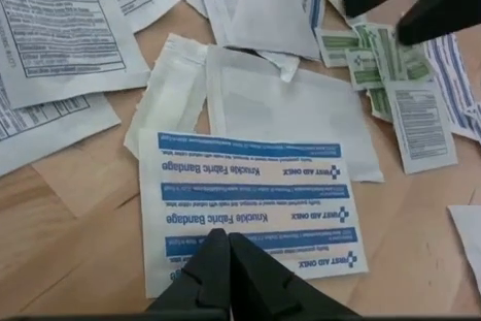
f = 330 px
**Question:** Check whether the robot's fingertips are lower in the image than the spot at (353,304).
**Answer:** No.

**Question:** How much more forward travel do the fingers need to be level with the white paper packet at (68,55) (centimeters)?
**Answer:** 2.1 centimeters.

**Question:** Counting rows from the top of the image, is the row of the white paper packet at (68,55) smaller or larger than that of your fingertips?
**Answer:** Smaller.

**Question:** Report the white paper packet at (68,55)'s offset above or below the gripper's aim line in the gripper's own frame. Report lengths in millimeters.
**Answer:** Up 59 millimeters.

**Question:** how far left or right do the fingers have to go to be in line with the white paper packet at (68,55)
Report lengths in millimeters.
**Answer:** Left 54 millimeters.

